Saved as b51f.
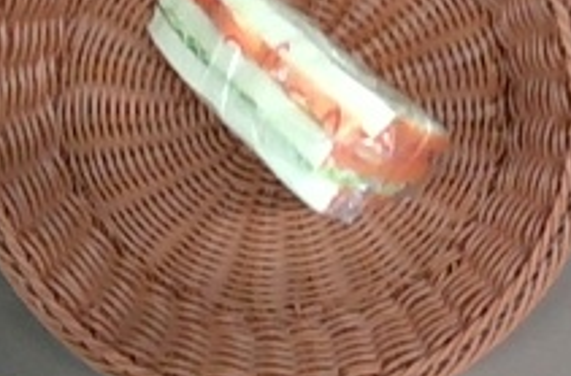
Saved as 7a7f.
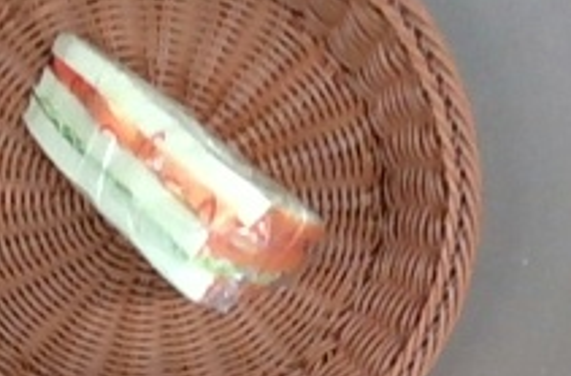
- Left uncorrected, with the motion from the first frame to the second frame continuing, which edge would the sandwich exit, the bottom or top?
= bottom
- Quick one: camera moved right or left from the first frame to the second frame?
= right
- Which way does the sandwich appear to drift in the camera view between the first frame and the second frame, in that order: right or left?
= left
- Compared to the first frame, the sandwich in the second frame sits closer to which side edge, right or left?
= left
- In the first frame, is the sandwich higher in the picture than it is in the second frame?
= yes
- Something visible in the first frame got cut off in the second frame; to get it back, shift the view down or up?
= down
